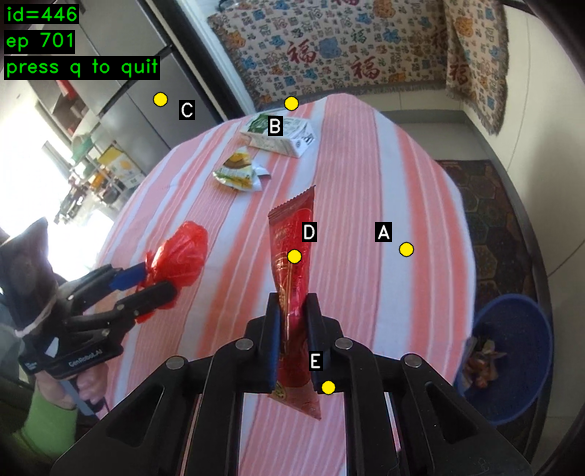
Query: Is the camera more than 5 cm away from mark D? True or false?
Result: True
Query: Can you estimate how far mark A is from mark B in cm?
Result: 97.8 cm
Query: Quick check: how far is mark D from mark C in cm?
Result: 125.4 cm
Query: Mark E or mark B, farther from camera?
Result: Mark B
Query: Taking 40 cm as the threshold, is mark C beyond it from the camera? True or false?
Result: True
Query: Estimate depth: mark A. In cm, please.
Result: 17.1 cm
